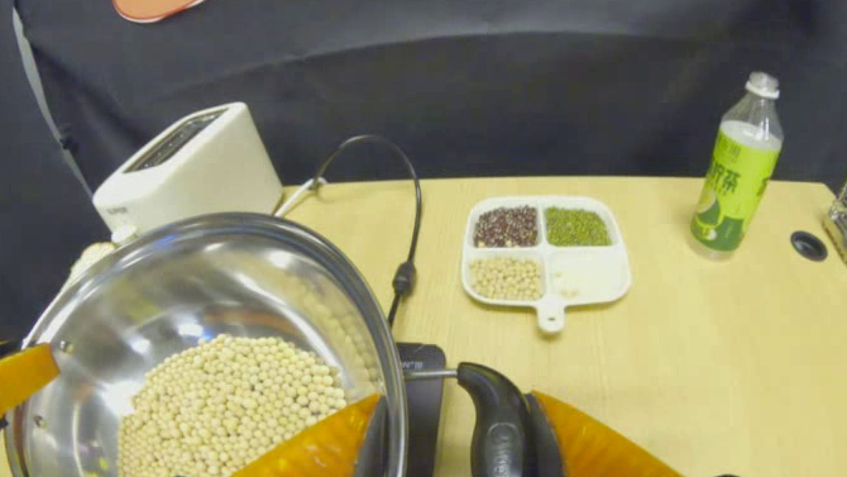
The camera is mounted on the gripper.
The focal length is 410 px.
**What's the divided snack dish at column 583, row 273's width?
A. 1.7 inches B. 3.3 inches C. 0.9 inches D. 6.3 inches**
D

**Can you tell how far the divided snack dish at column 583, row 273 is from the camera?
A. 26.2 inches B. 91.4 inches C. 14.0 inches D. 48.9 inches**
C

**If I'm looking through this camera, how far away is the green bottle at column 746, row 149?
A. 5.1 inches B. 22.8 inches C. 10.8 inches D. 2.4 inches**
C

